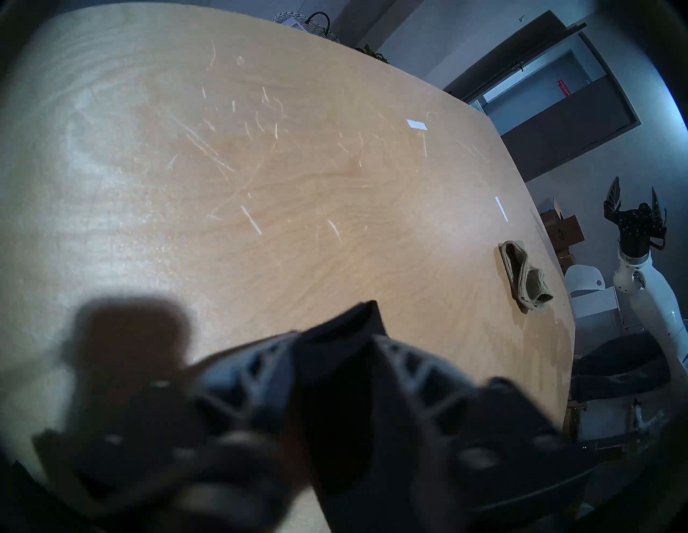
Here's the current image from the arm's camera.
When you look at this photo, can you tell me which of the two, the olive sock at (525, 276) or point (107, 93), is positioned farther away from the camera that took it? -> The olive sock at (525, 276).
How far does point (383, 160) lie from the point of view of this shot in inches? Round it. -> About 9 in.
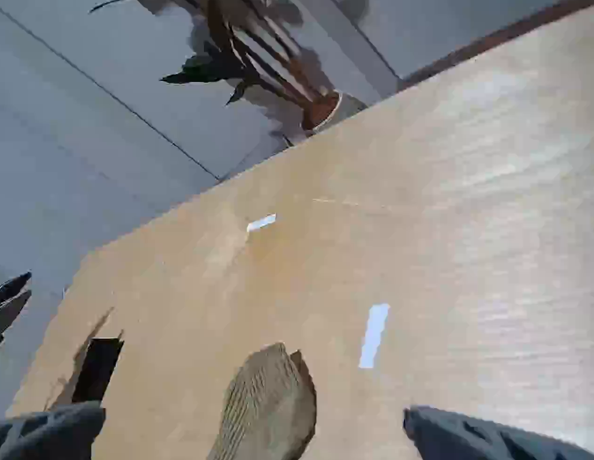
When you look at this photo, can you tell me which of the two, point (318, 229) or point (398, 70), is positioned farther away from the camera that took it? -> Point (398, 70).
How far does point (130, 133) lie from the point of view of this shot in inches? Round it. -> About 97 in.
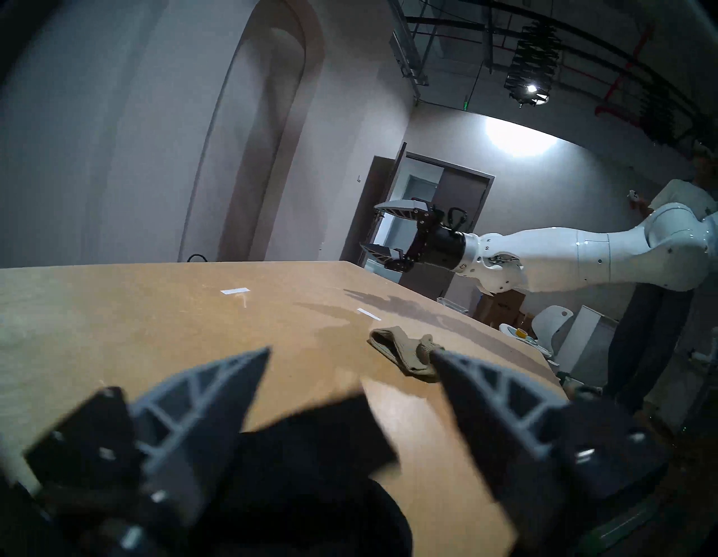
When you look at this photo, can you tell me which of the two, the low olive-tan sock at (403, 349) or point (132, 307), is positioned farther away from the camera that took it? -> The low olive-tan sock at (403, 349).
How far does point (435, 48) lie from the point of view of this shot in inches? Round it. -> About 159 in.
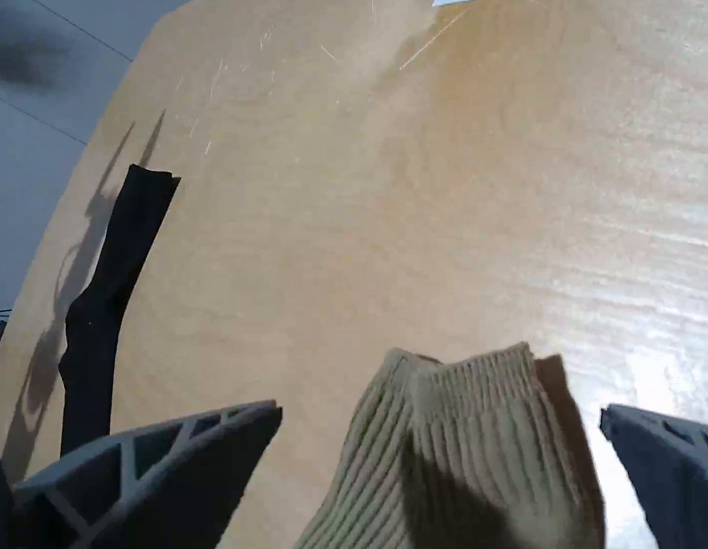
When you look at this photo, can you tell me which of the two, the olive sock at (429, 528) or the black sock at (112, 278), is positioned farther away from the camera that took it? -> The black sock.
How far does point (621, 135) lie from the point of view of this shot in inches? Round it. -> About 5 in.
